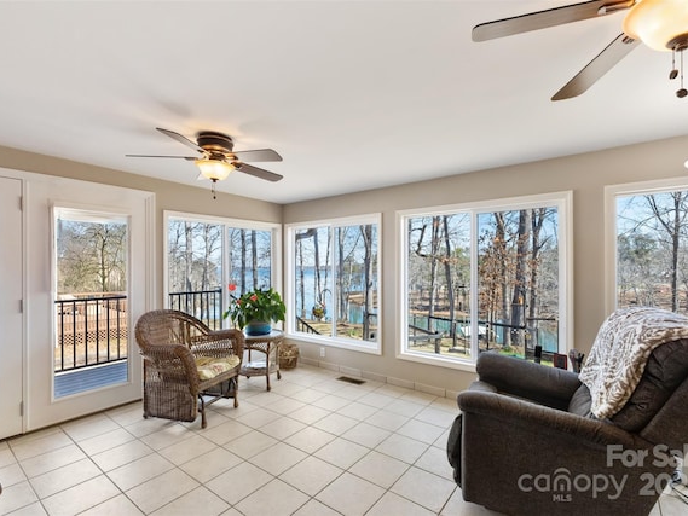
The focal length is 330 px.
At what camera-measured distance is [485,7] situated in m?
1.23

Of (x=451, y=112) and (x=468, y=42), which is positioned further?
(x=451, y=112)

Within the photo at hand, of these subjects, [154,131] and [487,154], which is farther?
[487,154]

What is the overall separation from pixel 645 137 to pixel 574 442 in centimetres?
229

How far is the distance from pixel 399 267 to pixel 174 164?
8.52 ft

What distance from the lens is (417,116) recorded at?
6.90ft

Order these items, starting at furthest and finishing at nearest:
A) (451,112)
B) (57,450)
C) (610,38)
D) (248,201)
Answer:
(248,201), (57,450), (451,112), (610,38)

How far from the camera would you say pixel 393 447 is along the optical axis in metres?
2.52

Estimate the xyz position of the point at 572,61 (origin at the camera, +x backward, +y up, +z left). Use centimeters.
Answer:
(-154, 93, -108)

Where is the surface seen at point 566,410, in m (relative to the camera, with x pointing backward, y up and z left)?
(-2.10, -0.98, -1.43)

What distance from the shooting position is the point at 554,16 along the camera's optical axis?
3.18 ft

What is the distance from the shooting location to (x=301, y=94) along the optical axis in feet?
6.01

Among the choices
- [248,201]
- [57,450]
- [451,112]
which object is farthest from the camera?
[248,201]

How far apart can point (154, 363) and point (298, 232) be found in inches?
106

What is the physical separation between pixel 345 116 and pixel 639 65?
1.51 metres

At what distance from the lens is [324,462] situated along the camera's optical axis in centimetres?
232

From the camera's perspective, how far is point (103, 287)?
3305 mm

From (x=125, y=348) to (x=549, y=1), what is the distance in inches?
164

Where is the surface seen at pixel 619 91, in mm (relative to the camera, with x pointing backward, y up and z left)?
(-1798, 919, -1518)

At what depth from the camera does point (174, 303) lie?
3.91 meters

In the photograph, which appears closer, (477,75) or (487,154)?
(477,75)

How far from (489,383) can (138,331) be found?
2.98m

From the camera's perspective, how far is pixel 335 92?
5.93 feet
